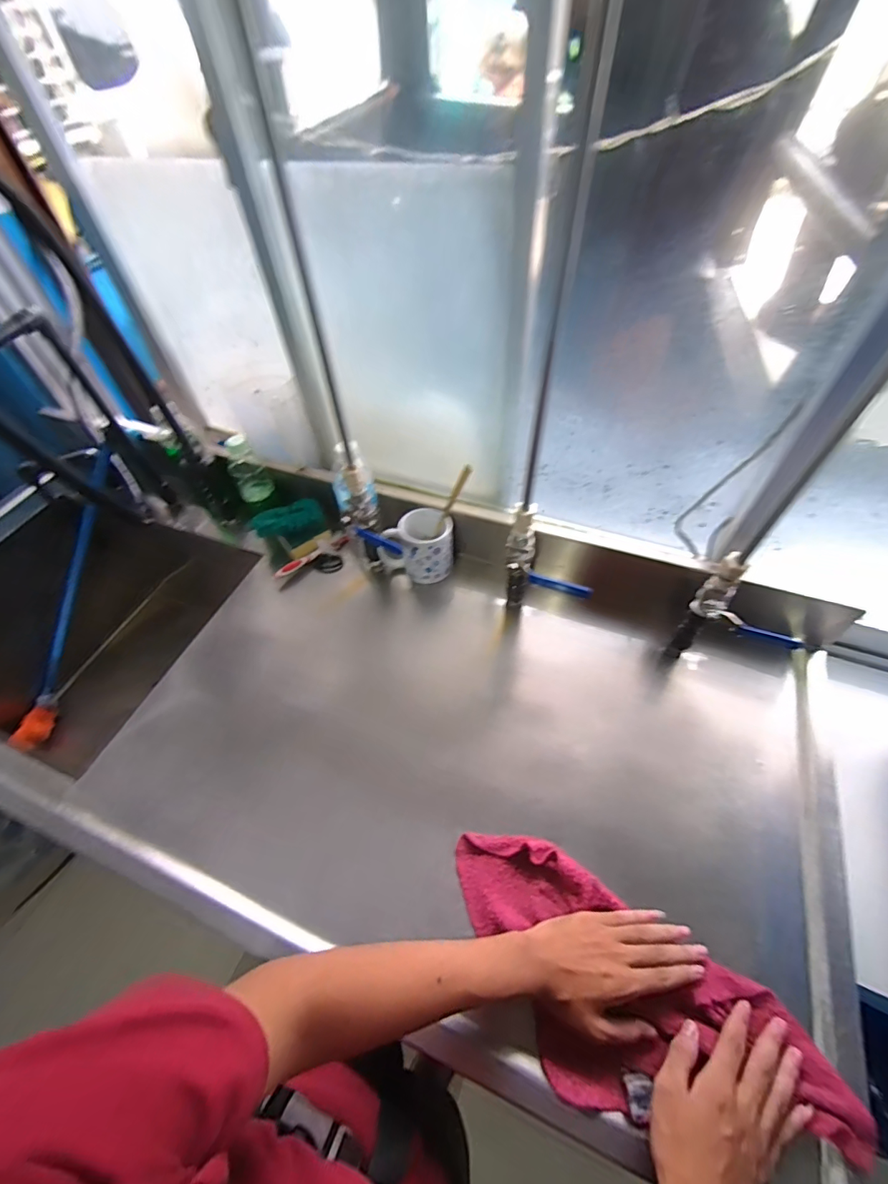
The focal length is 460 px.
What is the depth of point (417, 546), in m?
0.72
